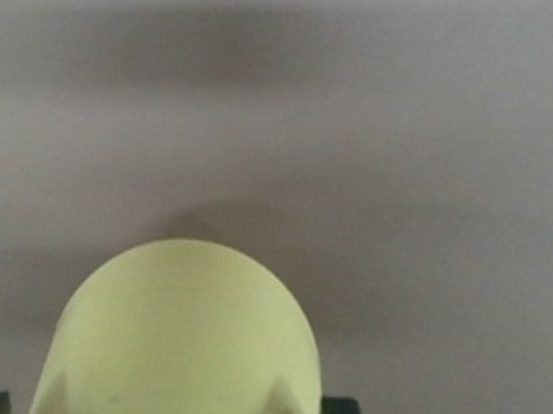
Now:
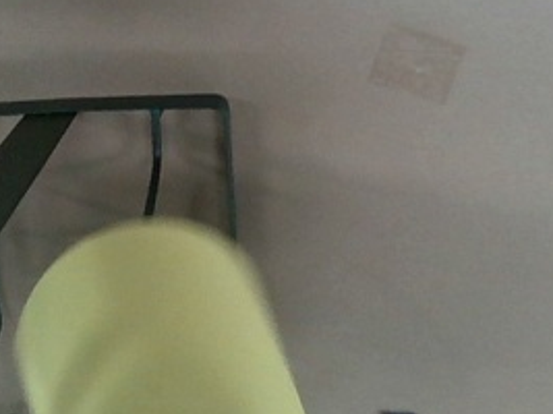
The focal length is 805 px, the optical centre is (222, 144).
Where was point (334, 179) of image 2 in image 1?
out of view
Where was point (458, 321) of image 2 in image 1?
out of view
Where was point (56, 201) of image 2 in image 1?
out of view
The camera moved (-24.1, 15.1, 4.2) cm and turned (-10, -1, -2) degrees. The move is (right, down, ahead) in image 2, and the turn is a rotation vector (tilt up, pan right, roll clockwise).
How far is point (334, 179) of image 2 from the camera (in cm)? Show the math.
In image 1: out of view, so can't triangulate
Depth by eye ≈ 31.0 cm
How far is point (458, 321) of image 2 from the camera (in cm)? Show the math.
In image 1: out of view, so can't triangulate
Depth by eye ≈ 33.0 cm
